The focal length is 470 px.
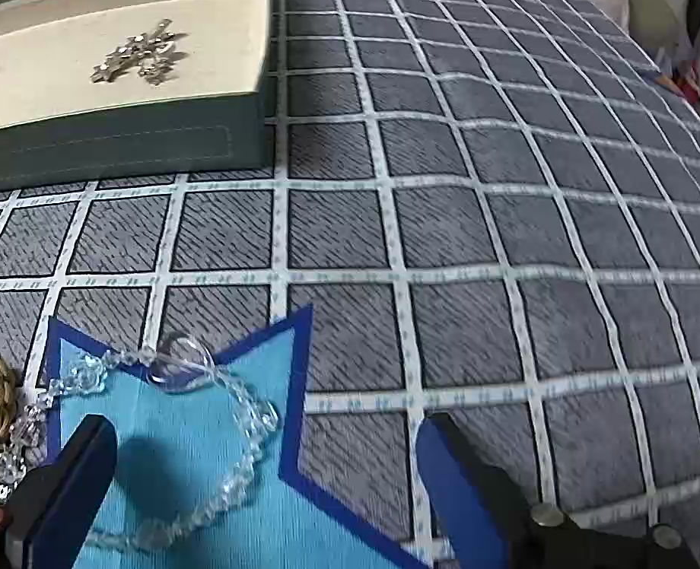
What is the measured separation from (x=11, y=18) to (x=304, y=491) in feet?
1.309

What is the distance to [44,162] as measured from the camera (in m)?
0.156

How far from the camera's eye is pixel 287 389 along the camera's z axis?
0.427 ft

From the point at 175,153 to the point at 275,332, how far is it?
3.26 inches

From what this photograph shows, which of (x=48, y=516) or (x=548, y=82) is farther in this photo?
(x=548, y=82)

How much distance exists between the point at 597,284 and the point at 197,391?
149 millimetres

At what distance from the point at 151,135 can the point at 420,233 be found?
106 millimetres

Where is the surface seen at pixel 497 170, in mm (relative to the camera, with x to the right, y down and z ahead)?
(66, -49, 194)

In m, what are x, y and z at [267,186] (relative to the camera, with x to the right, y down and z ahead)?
(-0.031, -0.037, 0.174)

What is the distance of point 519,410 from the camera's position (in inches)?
5.25

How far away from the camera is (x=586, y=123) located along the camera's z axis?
0.230 m

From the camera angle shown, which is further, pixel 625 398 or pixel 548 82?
pixel 548 82

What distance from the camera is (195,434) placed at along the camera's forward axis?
4.70 inches

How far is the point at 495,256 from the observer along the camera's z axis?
165mm

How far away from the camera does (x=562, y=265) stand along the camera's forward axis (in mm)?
167

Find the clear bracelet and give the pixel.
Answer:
(163, 441)

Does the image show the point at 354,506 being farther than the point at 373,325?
No

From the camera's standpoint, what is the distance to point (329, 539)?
10.8cm
